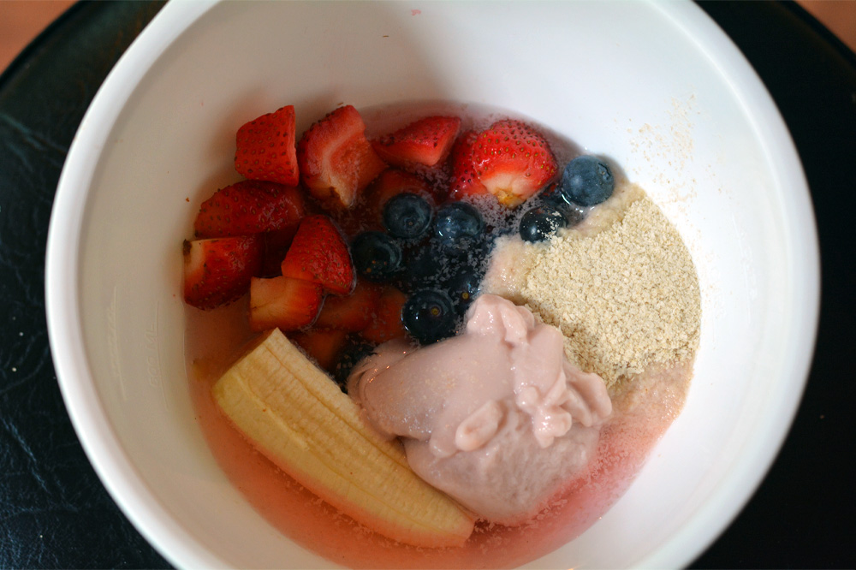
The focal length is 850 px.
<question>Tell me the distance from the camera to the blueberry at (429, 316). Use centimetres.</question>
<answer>Around 25.2 centimetres.</answer>
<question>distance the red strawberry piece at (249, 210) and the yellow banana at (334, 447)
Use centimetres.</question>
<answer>Around 7.1 centimetres.</answer>
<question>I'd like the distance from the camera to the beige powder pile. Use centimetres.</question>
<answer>Around 24.4 centimetres.</answer>
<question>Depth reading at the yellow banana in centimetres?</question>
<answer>Around 23.5 centimetres.</answer>
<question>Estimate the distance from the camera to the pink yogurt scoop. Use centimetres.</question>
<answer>Around 23.2 centimetres.</answer>
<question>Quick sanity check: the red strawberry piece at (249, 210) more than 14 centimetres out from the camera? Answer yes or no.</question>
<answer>Yes.</answer>
